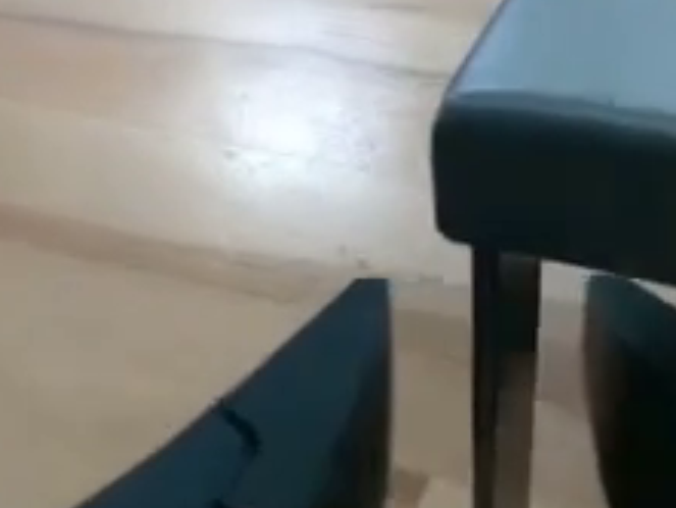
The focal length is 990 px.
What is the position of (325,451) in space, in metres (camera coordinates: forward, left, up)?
(0.071, 0.001, -0.013)

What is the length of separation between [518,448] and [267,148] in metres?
0.212

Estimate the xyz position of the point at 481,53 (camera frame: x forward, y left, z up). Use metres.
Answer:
(0.072, -0.011, 0.015)

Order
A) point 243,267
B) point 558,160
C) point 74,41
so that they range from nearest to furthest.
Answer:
point 558,160 → point 243,267 → point 74,41

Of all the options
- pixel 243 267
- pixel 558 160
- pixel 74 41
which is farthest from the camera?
pixel 74 41

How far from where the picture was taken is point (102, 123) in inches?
12.45

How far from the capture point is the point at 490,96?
6.8 centimetres

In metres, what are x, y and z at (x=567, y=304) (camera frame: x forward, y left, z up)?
(0.238, -0.055, -0.012)

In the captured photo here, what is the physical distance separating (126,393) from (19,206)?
0.276ft

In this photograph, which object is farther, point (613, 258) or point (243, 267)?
point (243, 267)

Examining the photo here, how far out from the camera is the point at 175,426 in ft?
0.733

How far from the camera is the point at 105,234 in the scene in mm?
275

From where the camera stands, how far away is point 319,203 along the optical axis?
276mm

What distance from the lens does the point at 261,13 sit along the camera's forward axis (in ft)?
1.183

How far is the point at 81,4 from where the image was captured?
380mm

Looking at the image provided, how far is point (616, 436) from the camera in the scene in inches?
3.65

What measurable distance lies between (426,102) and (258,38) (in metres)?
0.074

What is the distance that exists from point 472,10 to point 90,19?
14.0cm

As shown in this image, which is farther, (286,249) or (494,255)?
(286,249)

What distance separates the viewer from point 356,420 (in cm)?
8.1

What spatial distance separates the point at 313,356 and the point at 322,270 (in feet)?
0.553

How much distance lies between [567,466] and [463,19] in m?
0.186
